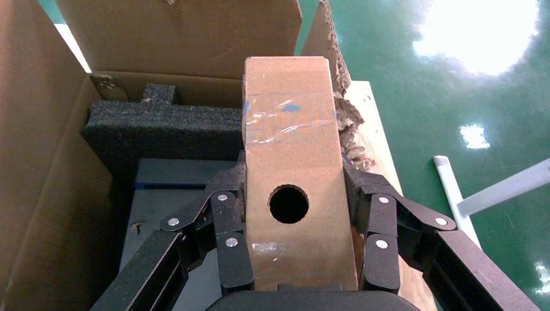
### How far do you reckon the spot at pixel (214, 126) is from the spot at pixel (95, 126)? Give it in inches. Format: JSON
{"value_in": 6.1}

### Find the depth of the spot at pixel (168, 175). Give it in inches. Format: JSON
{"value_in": 17.5}

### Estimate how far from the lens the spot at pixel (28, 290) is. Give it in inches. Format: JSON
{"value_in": 11.3}

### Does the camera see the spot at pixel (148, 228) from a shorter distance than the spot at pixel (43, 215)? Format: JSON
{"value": false}

